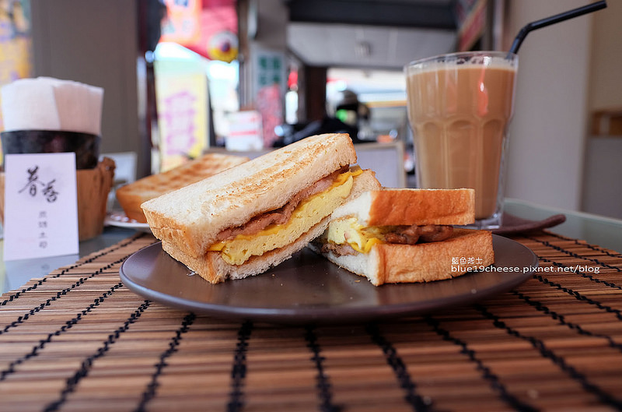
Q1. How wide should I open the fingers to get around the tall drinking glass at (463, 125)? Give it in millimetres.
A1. About 79 millimetres.

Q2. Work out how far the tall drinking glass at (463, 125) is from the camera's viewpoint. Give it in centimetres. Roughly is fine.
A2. About 41 centimetres.

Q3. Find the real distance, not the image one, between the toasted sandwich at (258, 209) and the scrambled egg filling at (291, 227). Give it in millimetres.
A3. About 24 millimetres.

